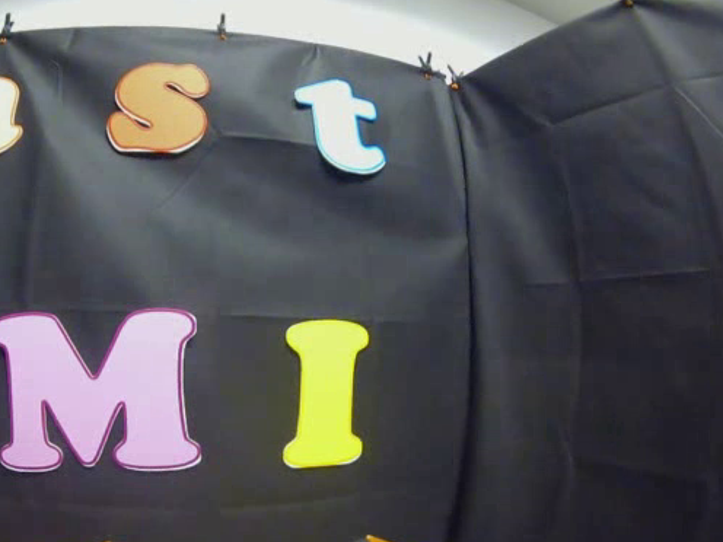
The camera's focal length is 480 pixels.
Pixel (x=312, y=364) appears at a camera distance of thirty-four inches.
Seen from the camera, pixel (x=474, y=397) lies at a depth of thirty-nine inches.
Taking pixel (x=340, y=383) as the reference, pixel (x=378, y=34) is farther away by twelve inches.
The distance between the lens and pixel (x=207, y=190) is thirty-three inches.
